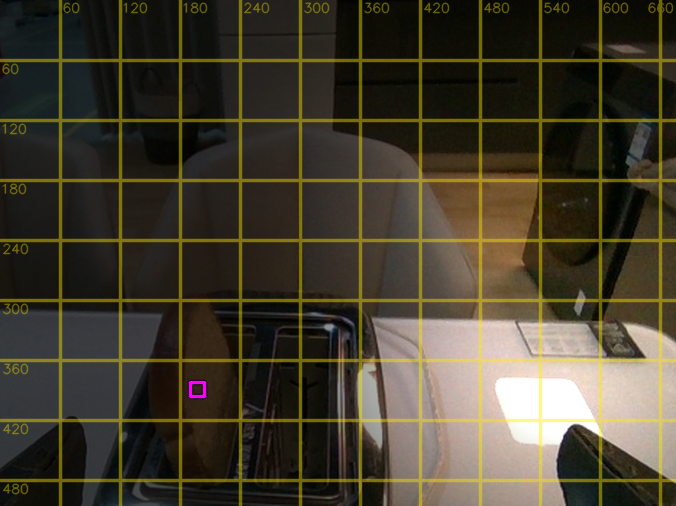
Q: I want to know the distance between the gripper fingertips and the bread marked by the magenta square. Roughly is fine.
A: 22 cm.
